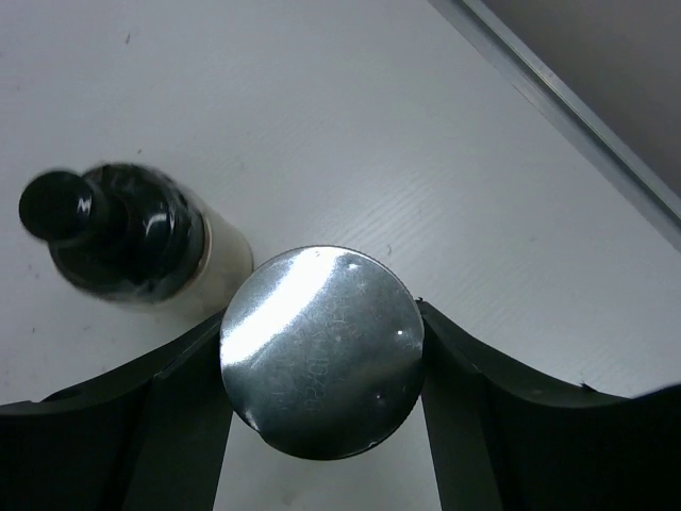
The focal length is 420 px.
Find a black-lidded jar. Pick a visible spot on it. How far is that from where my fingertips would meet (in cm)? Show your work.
Where the fingertips would meet: at (328, 313), depth: about 14.9 cm
Black-lidded jar: at (131, 236), depth: about 15.5 cm
Forward = object depth - fingertip depth = 15.5 - 14.9 = 0.6 cm
Right of the fingertips: about -7.4 cm
Down from the fingertips: about -2.8 cm
Total distance = sqrt(forward^2 + right^2 + down^2) = sqrt(0.6^2 + (-7.4)^2 + (-2.8)^2) = 7.9 cm
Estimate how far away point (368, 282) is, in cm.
11.2
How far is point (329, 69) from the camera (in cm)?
29.6
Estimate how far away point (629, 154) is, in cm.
28.0
